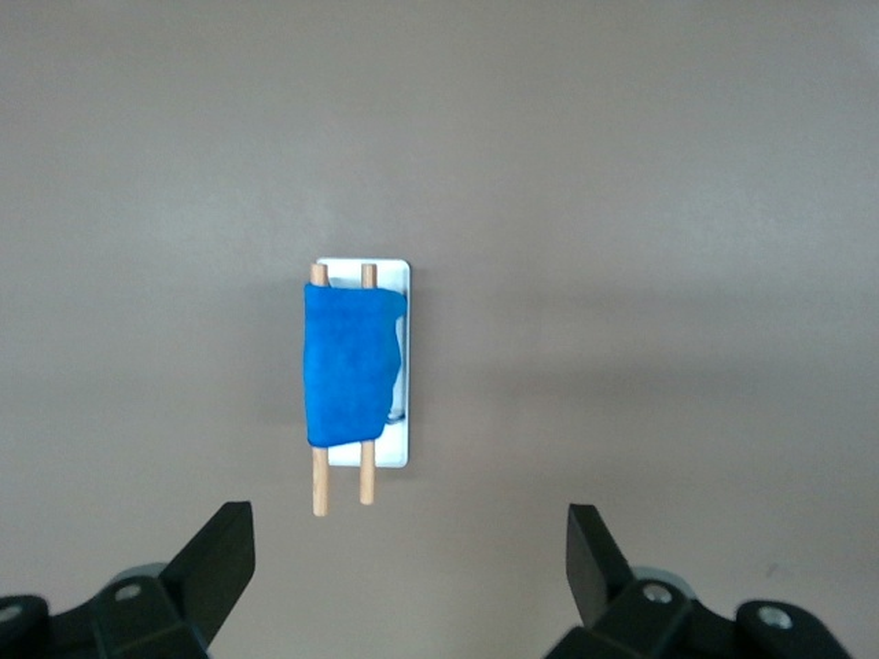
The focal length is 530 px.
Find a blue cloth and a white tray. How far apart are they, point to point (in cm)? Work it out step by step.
Blue cloth: at (352, 349), depth ≈ 49.1 cm
White tray: at (394, 273), depth ≈ 59.7 cm
Offset in the image plane ≈ 8.7 cm
Depth offset = 59.7 - 49.1 = 10.6 cm
Straight-line distance = sqrt(offset in the image plane^2 + depth offset^2) = sqrt(8.7^2 + 10.6^2) = 13.7 cm
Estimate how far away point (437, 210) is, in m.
0.593
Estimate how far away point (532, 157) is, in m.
0.583
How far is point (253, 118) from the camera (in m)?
0.583
